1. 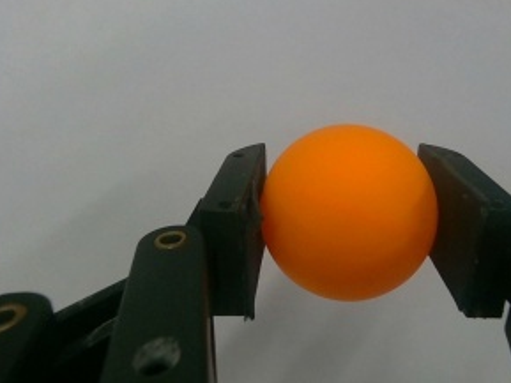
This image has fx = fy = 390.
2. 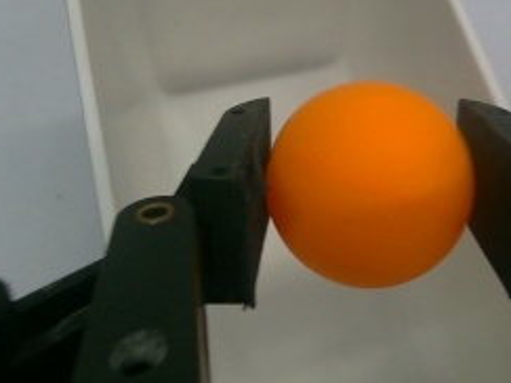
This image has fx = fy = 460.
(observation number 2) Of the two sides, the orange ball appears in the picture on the right.
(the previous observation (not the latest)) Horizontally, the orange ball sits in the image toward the right.
